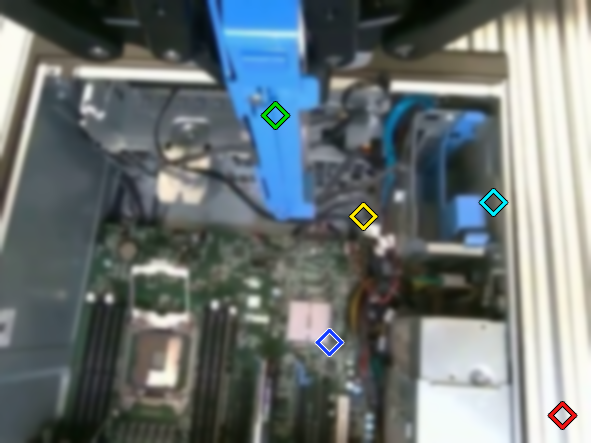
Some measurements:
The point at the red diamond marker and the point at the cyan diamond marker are 28.3 cm apart.
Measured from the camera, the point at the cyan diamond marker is 35.2 cm away.
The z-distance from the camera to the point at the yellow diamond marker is 49.5 cm.
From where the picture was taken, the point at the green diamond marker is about 13.7 cm away.
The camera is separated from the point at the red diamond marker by 45.5 cm.
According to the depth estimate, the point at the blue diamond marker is 45.6 cm from the camera.
